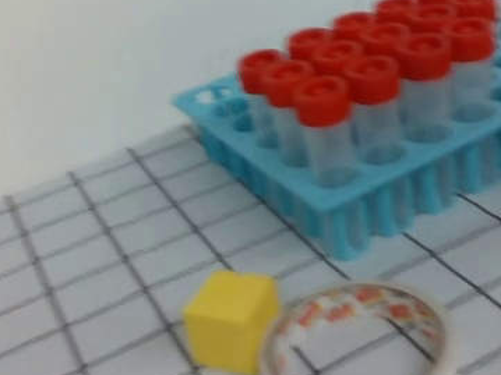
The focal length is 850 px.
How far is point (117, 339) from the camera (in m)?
0.443
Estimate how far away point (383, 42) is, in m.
0.461
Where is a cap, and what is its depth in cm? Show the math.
Location: (321, 101)
Opposite edges: (293, 102), (350, 102)
Span in pixels = 350 - 293 = 57 px
Physical span: about 3.0 cm
Depth = focal length * physical span / span in pixels = 850 * 3.0 / 57 = 44.7 cm
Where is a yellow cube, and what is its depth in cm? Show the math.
Location: (229, 317)
Opposite edges: (219, 369), (239, 273)
Span in pixels = sqrt((239 - 219)^2 + (369 - 273)^2) = 98 px
Physical span: about 4.6 cm
Depth = focal length * physical span / span in pixels = 850 * 4.6 / 98 = 39.9 cm
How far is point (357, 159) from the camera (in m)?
0.465
